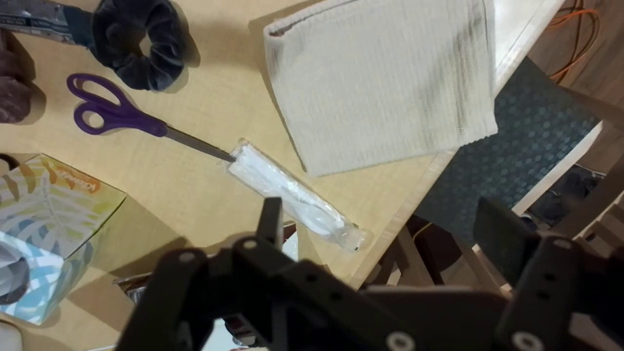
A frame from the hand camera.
1. Give the pixel coordinates of a dark scrunchie.
(x=139, y=41)
2. How far from the wrapped plastic utensil at pixel (x=293, y=192) is pixel (x=535, y=302)? Reply in plain English.
Straight-line distance, pixel (x=535, y=302) to the wrapped plastic utensil at pixel (x=293, y=192): 14.8 inches.
3. Any towel in view? True or false?
True
